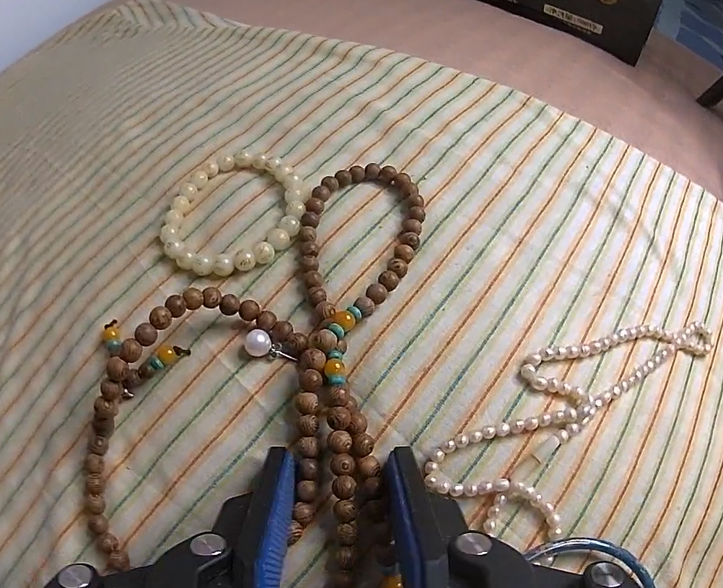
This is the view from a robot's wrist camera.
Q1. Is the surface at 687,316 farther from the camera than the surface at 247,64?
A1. no

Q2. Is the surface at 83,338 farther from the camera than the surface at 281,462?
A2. yes

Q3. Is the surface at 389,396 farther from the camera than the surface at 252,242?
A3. no

